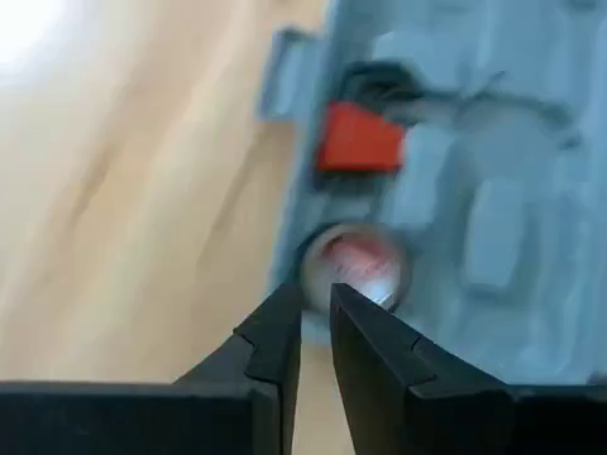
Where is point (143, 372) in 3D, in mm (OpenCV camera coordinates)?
(-71, 64, 175)

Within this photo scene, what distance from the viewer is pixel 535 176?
0.19 m

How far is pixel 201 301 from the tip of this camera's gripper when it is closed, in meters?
0.09

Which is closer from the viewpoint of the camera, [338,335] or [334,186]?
[338,335]

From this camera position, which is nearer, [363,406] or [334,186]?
[363,406]

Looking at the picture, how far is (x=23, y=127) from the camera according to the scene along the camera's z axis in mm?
193

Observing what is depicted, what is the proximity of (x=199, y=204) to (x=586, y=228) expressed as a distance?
6.67 inches

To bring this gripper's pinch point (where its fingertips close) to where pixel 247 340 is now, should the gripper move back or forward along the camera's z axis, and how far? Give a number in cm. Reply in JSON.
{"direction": "back", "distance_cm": 3.8}

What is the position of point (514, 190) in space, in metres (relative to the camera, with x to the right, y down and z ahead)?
(0.091, -0.016, 0.184)

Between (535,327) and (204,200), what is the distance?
0.15 metres

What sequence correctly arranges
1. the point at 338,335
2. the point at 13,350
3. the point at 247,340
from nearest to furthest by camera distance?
the point at 247,340 < the point at 338,335 < the point at 13,350

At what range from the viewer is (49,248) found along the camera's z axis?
0.603 feet

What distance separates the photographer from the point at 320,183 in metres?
0.18

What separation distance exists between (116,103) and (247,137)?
0.221 ft

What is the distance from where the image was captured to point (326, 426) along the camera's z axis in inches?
6.78

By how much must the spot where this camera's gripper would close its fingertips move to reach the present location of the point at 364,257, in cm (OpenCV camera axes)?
(2.2, -0.8, 5.5)

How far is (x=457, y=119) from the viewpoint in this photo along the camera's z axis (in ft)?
0.62

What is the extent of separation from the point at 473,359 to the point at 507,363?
0.01 meters

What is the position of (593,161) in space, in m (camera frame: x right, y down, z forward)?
(0.126, -0.029, 0.186)

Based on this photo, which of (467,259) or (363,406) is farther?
(467,259)

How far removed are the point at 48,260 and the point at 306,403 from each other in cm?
13.5

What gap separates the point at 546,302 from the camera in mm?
179

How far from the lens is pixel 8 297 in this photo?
180 mm

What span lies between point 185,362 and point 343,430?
73mm

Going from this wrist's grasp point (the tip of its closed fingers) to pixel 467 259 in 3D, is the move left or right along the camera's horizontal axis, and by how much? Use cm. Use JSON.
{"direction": "right", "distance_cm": 6.7}

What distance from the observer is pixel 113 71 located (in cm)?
19.7

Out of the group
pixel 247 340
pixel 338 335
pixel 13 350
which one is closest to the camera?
pixel 247 340
